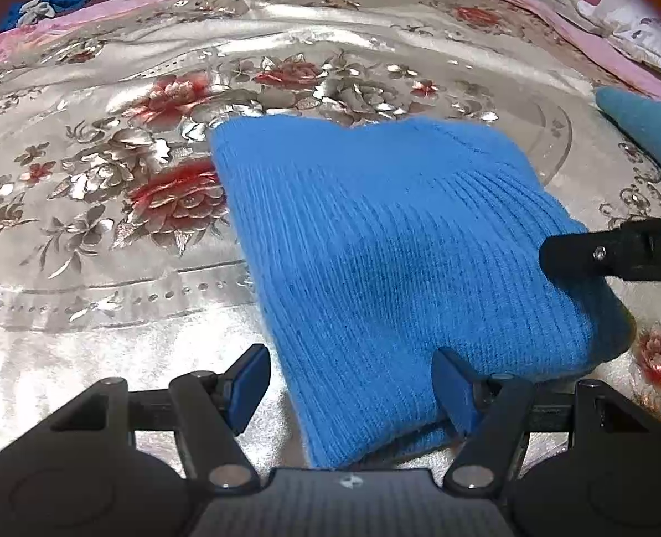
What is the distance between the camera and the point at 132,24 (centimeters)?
57.2 cm
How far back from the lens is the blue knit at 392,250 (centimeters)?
16.8 cm
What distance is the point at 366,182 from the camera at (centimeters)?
20.3 cm
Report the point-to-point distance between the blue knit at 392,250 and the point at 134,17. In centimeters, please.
73.8 cm
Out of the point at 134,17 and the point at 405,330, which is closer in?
The point at 405,330
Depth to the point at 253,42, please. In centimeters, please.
46.5 cm
